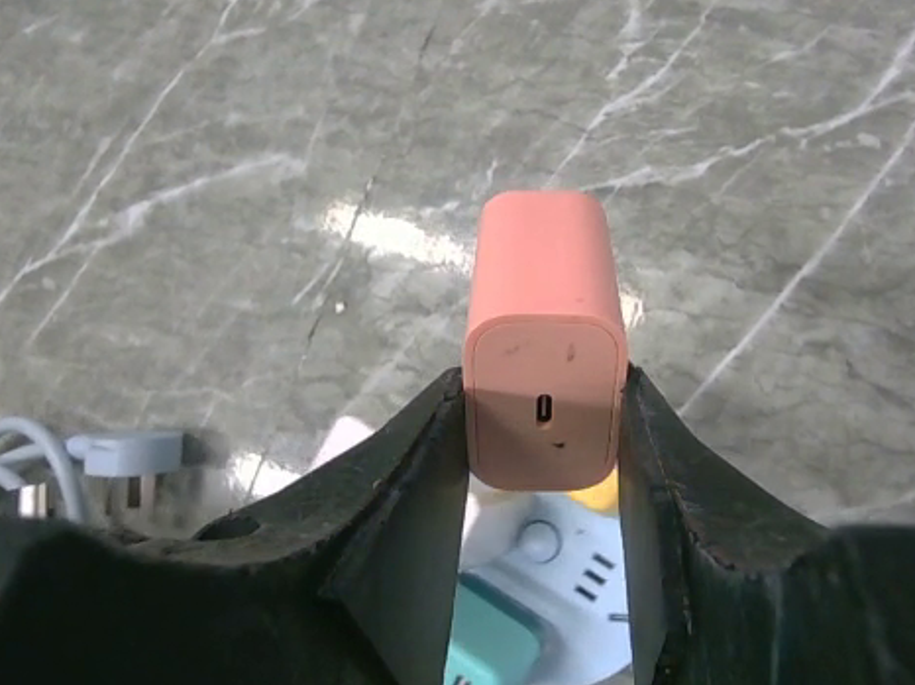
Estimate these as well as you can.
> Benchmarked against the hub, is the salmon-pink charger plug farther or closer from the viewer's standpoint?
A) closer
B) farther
A
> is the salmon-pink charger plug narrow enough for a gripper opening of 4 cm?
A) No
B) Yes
B
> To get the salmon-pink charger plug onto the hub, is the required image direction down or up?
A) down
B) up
A
